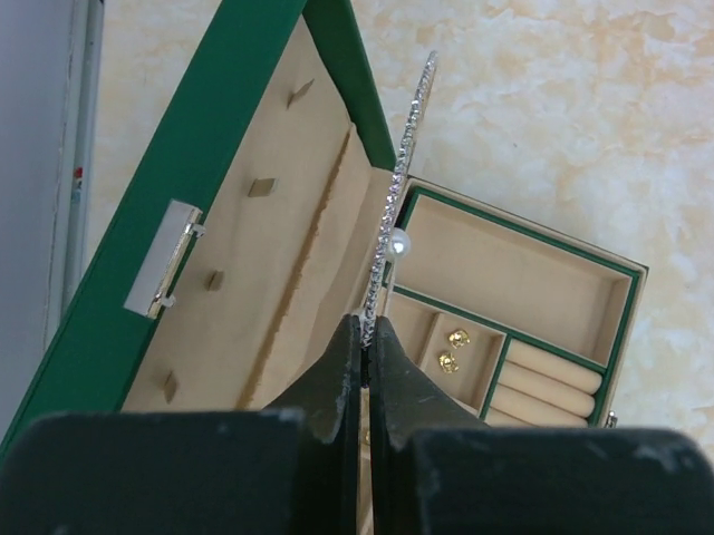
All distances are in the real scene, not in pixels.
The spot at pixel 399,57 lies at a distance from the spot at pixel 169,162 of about 30 centimetres.
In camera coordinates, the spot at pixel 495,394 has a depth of 29 centimetres.
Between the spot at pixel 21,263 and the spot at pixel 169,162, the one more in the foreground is the spot at pixel 169,162.
